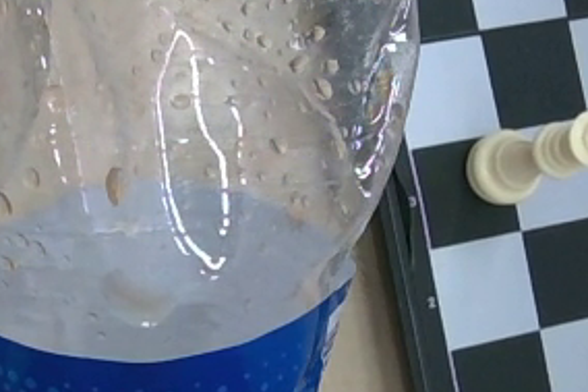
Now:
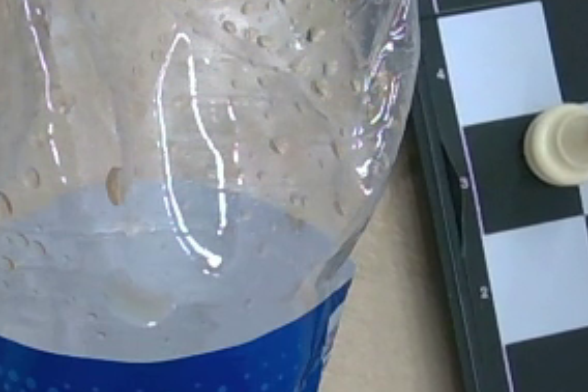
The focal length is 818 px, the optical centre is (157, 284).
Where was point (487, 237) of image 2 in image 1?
[434, 251]
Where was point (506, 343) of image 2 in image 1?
[452, 349]
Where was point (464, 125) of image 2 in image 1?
[413, 148]
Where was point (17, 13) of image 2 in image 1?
moved
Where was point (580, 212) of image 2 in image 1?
[517, 228]
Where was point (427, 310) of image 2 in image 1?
[379, 319]
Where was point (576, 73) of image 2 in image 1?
[512, 102]
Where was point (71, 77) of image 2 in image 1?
moved
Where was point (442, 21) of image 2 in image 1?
hidden
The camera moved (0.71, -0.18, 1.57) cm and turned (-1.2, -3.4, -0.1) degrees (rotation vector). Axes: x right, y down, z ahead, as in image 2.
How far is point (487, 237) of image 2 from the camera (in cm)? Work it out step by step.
In image 1: (434, 251)
Lens distortion: small
With the camera's turn undone = (434, 251) rotated by (1.2, 3.4, 0.1) degrees = (490, 233)
Disparity in y = 233 − 237 = -4 px, too small to triangulate
Depth by eye ≈ 25.8 cm
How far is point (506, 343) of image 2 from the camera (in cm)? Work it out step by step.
In image 1: (452, 349)
Lens distortion: small
With the camera's turn undone = (452, 349) rotated by (1.2, 3.4, 0.1) degrees = (508, 334)
Disparity in y = 334 − 343 = -9 px, too small to triangulate
Depth by eye ≈ 25.9 cm
